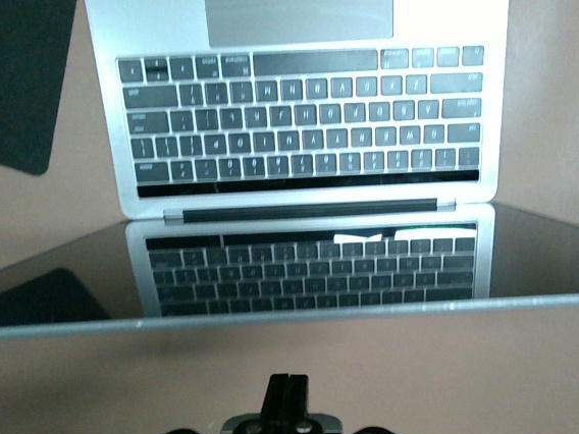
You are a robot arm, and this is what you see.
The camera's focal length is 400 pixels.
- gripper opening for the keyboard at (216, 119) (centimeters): 9.5
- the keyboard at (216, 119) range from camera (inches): 11.8
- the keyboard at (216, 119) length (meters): 0.272
